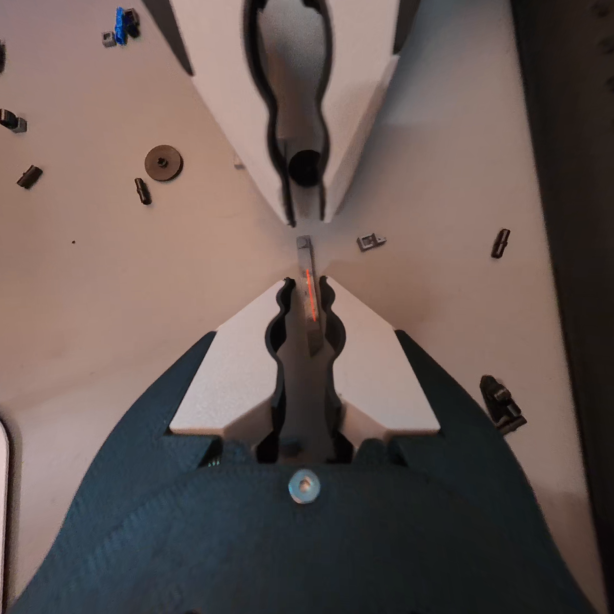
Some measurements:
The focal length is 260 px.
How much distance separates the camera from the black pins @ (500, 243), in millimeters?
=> 145 millimeters
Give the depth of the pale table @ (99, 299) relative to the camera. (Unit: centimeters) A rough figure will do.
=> 16 centimeters
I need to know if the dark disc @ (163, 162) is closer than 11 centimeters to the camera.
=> no
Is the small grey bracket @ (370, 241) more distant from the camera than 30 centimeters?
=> no
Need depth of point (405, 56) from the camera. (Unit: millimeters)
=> 163 millimeters
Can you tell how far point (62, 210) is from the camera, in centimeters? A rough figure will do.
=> 17 centimeters
